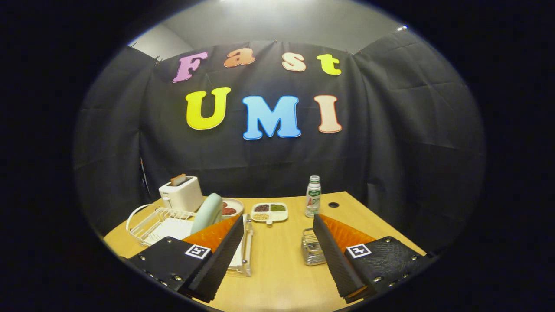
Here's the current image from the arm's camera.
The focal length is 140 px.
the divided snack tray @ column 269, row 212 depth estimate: 0.60 metres.
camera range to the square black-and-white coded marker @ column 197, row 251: 0.06 metres.
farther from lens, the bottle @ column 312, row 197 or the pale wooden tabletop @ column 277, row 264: The bottle.
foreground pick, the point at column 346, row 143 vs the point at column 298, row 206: The point at column 298, row 206.
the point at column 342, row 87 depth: 0.87 metres.
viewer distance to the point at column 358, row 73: 0.81 metres.
